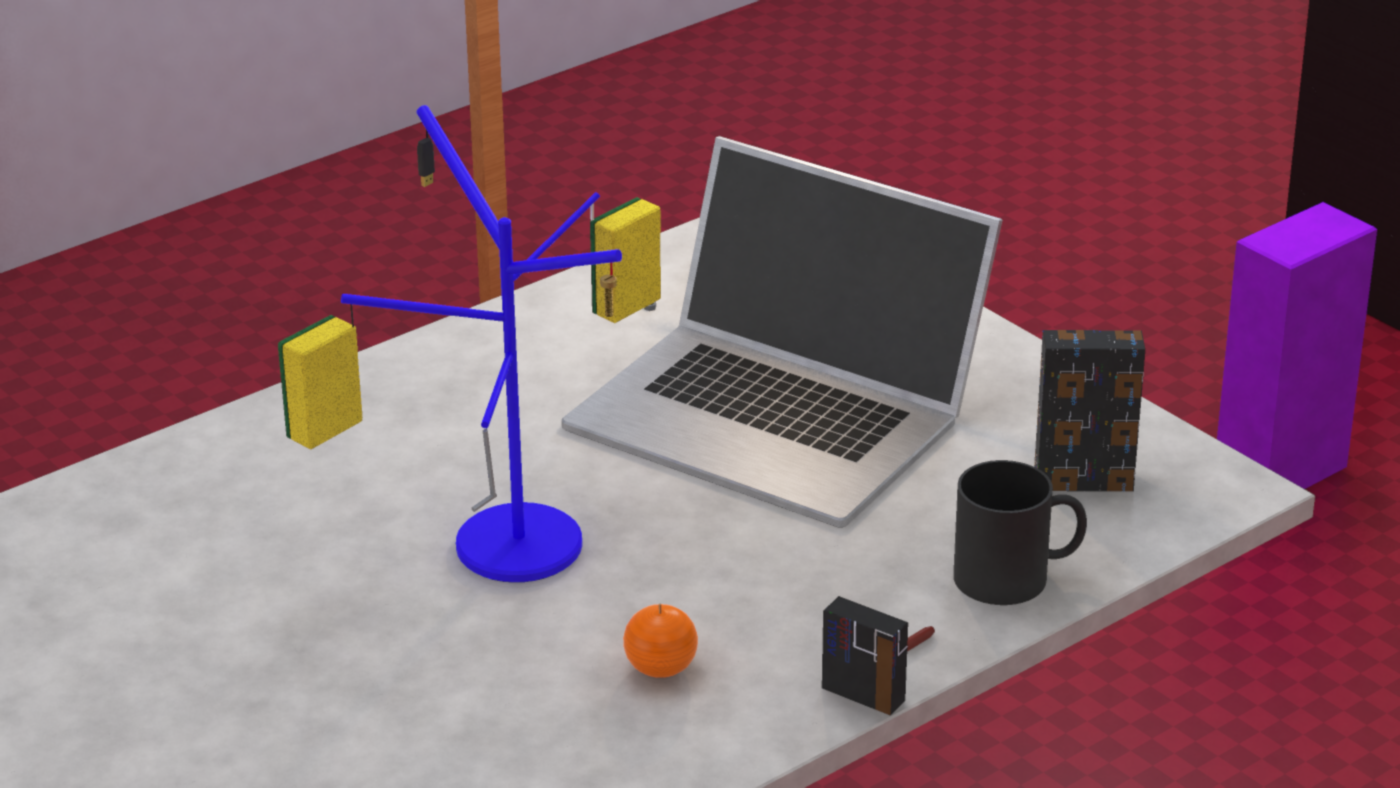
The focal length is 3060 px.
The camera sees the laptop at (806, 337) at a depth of 3.30 m.
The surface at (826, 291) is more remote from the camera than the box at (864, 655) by 0.49 m.
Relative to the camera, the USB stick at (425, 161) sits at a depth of 2.96 m.
